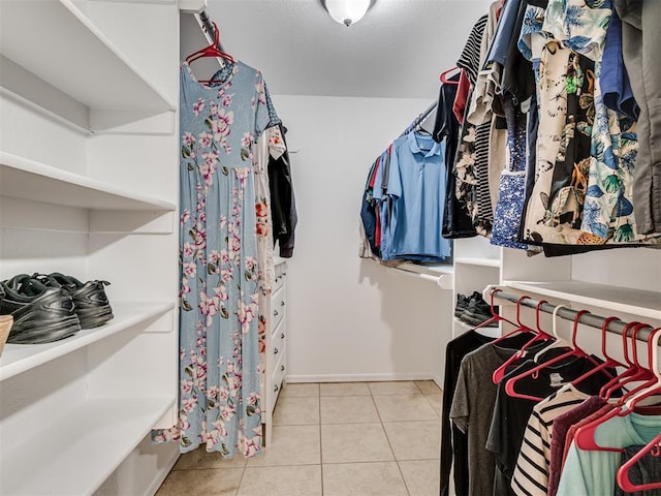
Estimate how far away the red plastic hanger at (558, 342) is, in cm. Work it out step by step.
Edges: (503, 364), (597, 364)
True size across the view: about 22.1 cm
Size in the image = 597 - 503 = 94 px
Focal length: about 370 px
Distance = focal length * true size / size in the image = 370 * 22.1 / 94 = 87.0 cm
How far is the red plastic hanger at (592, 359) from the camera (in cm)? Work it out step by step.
Edges: (586, 311), (586, 387)
True size across the view: about 16.6 cm
Size in the image = 387 - 311 = 76 px
Distance = focal length * true size / size in the image = 370 * 16.6 / 76 = 80.8 cm
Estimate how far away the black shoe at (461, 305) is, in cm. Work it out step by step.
Edges: (463, 294), (459, 318)
True size across the view: about 11.2 cm
Size in the image = sqrt((463 - 459)^2 + (318 - 294)^2) = 24 px
Distance = focal length * true size / size in the image = 370 * 11.2 / 24 = 172.7 cm
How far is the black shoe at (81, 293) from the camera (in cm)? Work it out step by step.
Edges: (33, 273), (107, 286)
True size across the view: about 19.1 cm
Size in the image = sqrt((107 - 33)^2 + (286 - 273)^2) = 75 px
Distance = focal length * true size / size in the image = 370 * 19.1 / 75 = 94.2 cm
